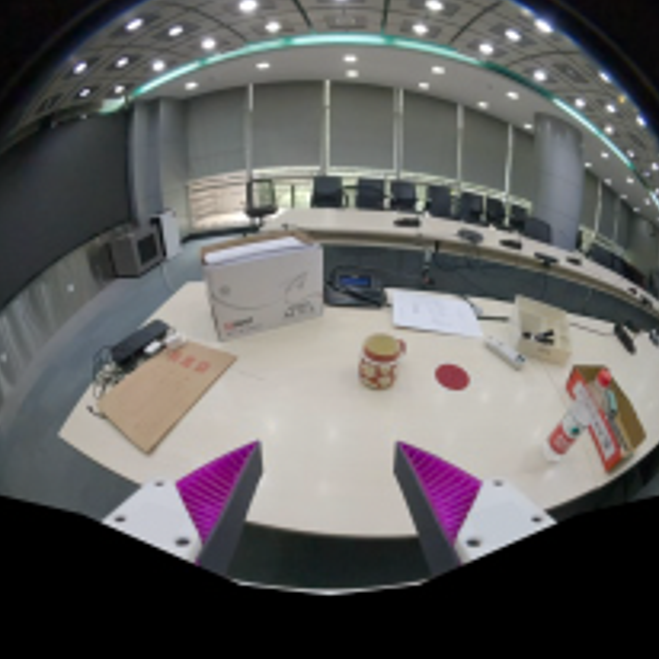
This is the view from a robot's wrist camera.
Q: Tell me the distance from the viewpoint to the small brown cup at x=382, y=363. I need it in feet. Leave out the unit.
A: 2
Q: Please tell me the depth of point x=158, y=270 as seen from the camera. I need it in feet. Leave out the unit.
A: 11
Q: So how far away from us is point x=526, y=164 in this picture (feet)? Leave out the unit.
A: 14
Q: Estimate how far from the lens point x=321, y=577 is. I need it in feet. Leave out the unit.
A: 3
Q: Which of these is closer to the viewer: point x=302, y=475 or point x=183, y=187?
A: point x=302, y=475
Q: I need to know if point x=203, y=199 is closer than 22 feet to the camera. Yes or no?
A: Yes
